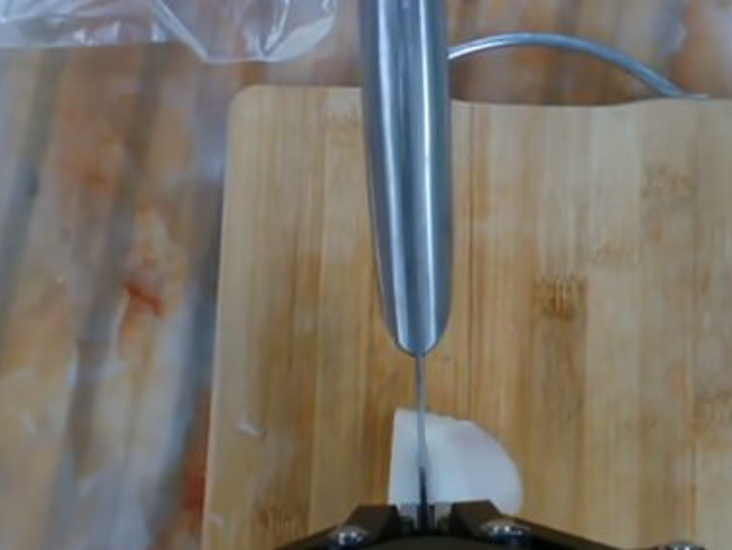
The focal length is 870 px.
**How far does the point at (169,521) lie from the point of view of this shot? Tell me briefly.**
0.341 m from the camera.

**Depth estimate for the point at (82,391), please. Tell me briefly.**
0.348 m or so.

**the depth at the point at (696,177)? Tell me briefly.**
Looks like 0.321 m.

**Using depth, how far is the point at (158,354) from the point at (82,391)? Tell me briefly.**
Somewhere around 0.032 m.

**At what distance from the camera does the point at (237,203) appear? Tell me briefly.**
Around 0.334 m.

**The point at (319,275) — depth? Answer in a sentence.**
The point at (319,275) sits about 0.329 m away.

